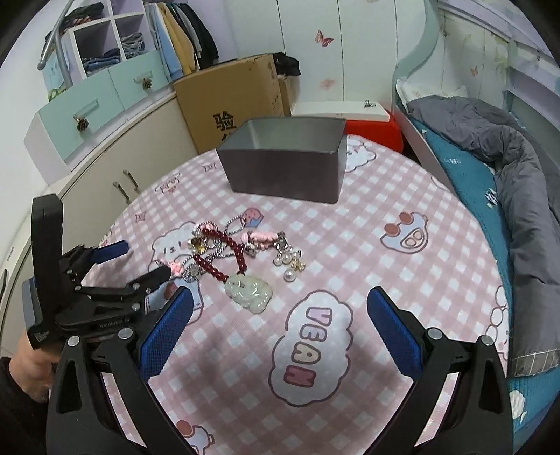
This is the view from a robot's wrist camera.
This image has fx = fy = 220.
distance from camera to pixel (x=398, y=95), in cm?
109.3 cm

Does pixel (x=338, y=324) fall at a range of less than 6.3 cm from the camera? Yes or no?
no

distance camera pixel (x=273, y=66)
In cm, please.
91.4 cm

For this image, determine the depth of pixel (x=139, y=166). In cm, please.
71.9 cm

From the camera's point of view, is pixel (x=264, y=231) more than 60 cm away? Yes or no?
no

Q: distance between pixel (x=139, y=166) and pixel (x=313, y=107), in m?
1.151 m

